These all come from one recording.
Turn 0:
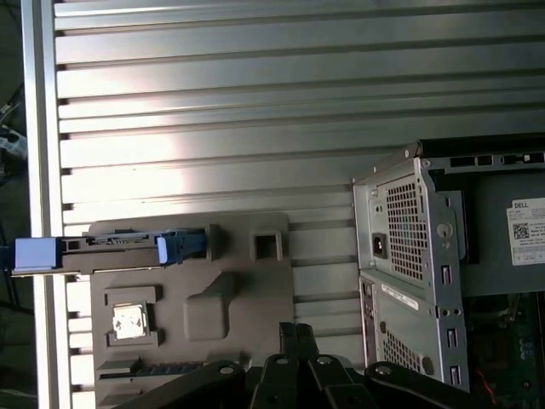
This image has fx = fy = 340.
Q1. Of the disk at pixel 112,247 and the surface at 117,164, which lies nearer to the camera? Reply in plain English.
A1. Comparing the disk at pixel 112,247 with the surface at 117,164, the nearer to the camera is the disk at pixel 112,247.

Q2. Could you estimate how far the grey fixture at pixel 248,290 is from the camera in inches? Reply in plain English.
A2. The estimated depth of the grey fixture at pixel 248,290 from the camera is 14.5 inches.

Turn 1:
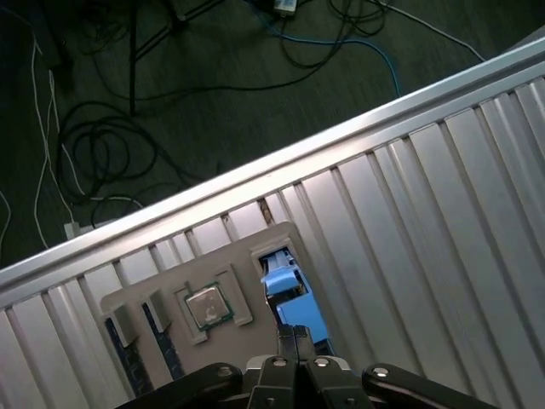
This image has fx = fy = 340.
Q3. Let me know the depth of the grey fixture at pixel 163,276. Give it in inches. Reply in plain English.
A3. The camera is separated from the grey fixture at pixel 163,276 by 13.1 inches.

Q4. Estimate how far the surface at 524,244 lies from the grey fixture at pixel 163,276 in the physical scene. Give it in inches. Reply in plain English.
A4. The 3D distance between the grey fixture at pixel 163,276 and the surface at 524,244 comes to 14.5 inches.

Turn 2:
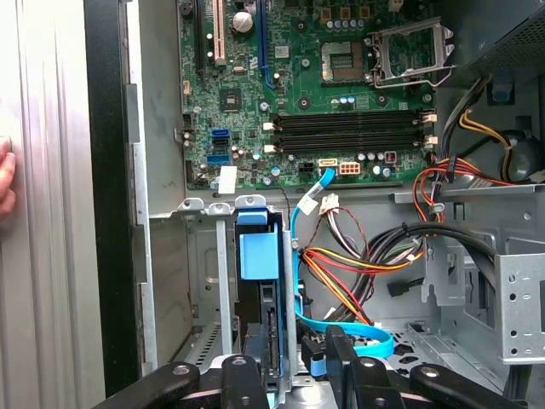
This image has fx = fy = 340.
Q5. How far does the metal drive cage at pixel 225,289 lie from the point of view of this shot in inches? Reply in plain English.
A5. By my estimate, the metal drive cage at pixel 225,289 is 7.7 inches from the camera.

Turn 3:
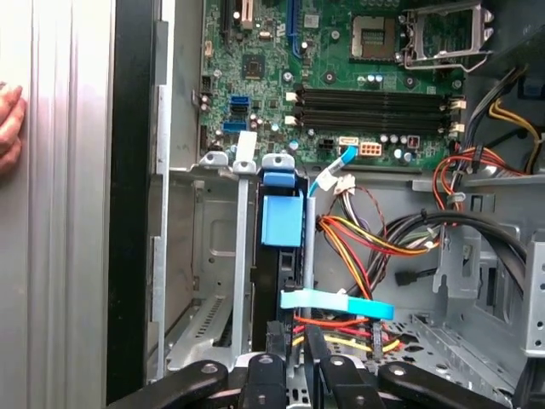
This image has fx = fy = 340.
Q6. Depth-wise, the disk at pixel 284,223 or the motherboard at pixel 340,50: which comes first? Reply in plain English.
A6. Weighing the disk at pixel 284,223 against the motherboard at pixel 340,50 for camera distance, the nearer is the disk.

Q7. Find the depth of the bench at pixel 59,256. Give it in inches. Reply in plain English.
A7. The picture puts the bench at pixel 59,256 at a depth of 13.7 inches.

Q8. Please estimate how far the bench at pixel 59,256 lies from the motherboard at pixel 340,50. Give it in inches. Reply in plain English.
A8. The distance separating the bench at pixel 59,256 and the motherboard at pixel 340,50 is roughly 13.8 inches.

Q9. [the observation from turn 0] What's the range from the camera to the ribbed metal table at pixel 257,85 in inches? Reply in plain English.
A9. The camera sees the ribbed metal table at pixel 257,85 at a depth of 15.1 inches.

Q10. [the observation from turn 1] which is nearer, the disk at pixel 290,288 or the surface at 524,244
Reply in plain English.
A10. Out of the disk at pixel 290,288 and the surface at 524,244, closest to the camera is the disk at pixel 290,288.

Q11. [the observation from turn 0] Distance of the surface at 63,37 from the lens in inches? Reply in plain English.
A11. From the lens, the surface at 63,37 is about 15.1 inches away.

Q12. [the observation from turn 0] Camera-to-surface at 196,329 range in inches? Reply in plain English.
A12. From the lens, the surface at 196,329 is about 8.9 inches away.

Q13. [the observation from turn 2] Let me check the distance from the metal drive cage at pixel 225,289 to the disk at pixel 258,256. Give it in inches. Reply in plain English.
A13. The distance of the metal drive cage at pixel 225,289 from the disk at pixel 258,256 is about 1.1 inches.

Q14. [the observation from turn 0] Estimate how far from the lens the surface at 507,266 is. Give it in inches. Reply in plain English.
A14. By my estimate, the surface at 507,266 is 8.6 inches from the camera.

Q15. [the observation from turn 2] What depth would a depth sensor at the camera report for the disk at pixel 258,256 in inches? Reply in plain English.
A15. The disk at pixel 258,256 has a depth from the camera of 7.5 inches.

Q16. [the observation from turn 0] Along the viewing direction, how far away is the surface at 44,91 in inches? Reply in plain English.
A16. The surface at 44,91 has a depth from the camera of 15.0 inches.

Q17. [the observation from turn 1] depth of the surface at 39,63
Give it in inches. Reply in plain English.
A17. The surface at 39,63 sits 46.4 inches from the camera.

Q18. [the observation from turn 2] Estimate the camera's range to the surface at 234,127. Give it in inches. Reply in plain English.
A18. From the lens, the surface at 234,127 is about 13.0 inches away.

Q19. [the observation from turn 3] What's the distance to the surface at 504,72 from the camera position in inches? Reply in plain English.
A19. Relative to the camera, the surface at 504,72 sits at a depth of 12.3 inches.

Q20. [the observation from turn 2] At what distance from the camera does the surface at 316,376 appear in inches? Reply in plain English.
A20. The picture puts the surface at 316,376 at a depth of 6.6 inches.

